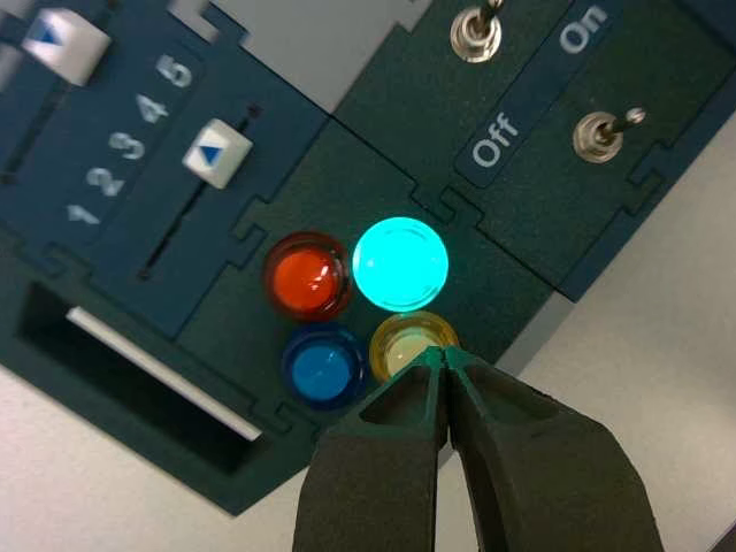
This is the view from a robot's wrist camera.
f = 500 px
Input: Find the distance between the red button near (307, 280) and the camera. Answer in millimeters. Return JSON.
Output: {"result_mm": 172}
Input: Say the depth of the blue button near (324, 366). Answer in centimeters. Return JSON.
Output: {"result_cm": 17.9}
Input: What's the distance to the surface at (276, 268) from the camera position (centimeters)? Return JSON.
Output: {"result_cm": 17.3}
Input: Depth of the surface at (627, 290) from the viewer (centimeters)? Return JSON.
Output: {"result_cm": 25.7}
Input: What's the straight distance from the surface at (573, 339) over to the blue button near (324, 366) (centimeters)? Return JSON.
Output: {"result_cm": 15.3}
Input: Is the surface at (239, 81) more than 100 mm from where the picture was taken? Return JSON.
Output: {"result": true}
